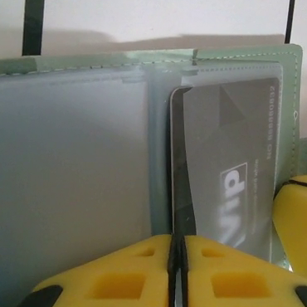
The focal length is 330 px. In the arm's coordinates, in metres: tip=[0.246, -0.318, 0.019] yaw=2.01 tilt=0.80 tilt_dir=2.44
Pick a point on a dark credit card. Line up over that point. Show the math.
Dark credit card: at (230, 145)
Spot straight below the gripper: (157, 238)
Gap right in the image ≈ 0.022 m
Gap up in the image ≈ 0.027 m
Image right, in the arm's axes = (cos(yaw), sin(yaw)) = (cos(2.01), sin(2.01)) = (-0.425, 0.905)
Image up, in the arm's axes = (-sin(yaw), cos(yaw)) = (-0.905, -0.425)
Move = gap right · image right + gap up · image up = 0.022 · (-0.425, 0.905) + 0.027 · (-0.905, -0.425) = (-0.034, 0.008) m
New position = tip + move = (0.246, -0.318) + (-0.034, 0.008) = (0.212, -0.310) m
Length of the move = √((-0.034)² + 0.008²) = 0.035 m
Lined up before the move (within 0.02 m)? 0.035 ≥ 0.02, so no
